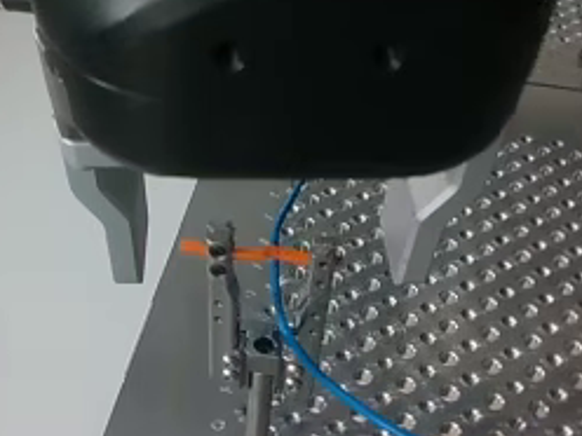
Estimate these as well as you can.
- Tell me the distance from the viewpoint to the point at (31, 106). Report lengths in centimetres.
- 172.1 centimetres
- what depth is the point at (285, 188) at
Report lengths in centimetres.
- 44.1 centimetres
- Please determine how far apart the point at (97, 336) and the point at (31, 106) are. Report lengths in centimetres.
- 74.5 centimetres
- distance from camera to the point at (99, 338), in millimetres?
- 1239 millimetres
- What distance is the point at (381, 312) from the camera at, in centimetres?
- 37.6 centimetres
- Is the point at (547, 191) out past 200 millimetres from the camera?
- yep
